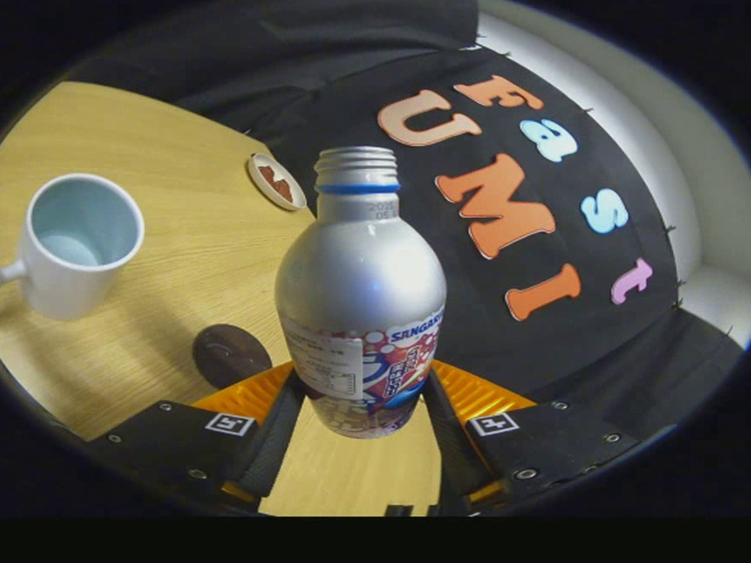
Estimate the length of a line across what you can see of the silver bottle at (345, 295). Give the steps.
Real size ≈ 6.5 cm
Edge pixels: (279, 315), (442, 268)
Size in the image = √((442 - 279)² + (315 - 268)²) = 170 px
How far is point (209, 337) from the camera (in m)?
0.245
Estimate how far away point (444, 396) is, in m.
0.103
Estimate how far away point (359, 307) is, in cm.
8.7
